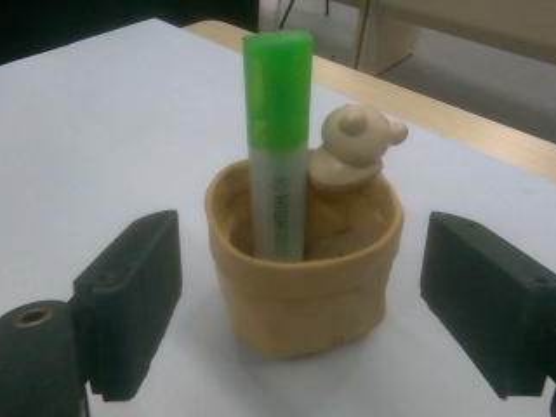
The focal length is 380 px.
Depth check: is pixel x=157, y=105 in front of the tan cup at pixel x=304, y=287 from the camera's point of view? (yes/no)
No
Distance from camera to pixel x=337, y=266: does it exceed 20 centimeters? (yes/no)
No
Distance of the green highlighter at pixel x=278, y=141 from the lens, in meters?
Roughly 0.141 meters.
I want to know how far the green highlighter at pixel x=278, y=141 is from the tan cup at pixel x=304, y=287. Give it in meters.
Around 0.054 meters, point to point.
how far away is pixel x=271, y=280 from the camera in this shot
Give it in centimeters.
About 13.3 centimeters.
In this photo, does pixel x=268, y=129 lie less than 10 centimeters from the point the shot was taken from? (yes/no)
No
